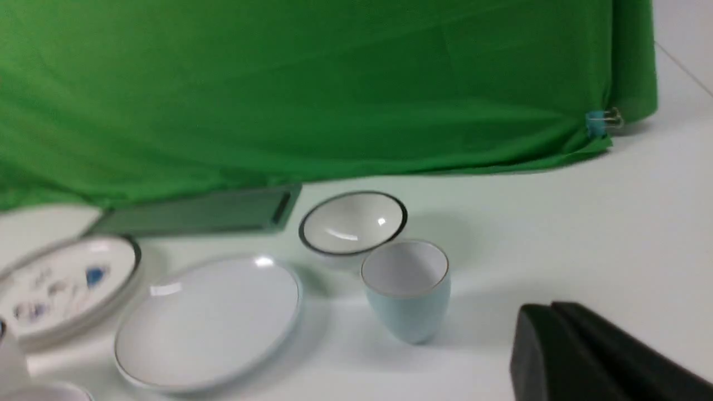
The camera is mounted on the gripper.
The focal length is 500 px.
How wide is the cup at (404, 268) from the gripper's point of view?
Answer: about 66 millimeters
Along the viewing direction, how far away is the cup at (404, 268)?
Answer: about 440 millimeters
